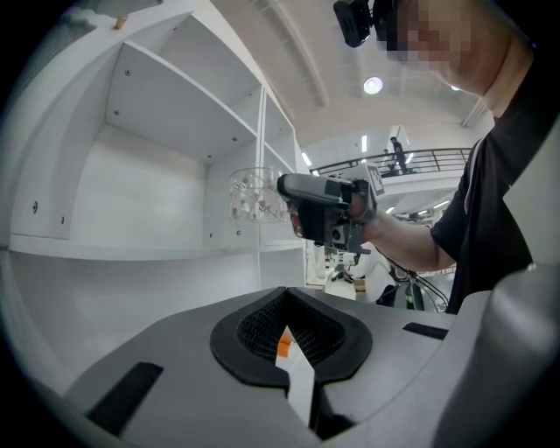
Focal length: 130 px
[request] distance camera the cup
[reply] It's 16.5 centimeters away.
